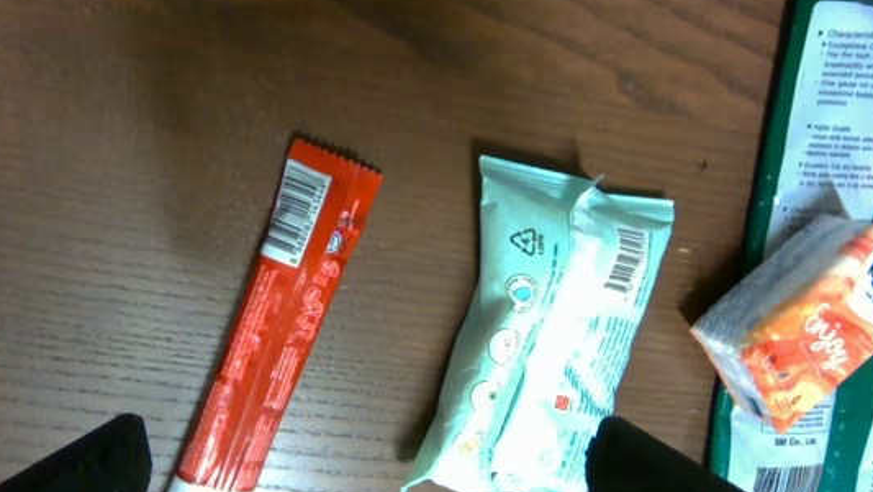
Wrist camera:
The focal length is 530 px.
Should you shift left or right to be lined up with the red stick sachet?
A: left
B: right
A

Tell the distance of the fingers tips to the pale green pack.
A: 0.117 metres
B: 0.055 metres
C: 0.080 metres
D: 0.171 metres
A

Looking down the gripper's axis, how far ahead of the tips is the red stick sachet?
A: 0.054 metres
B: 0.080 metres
B

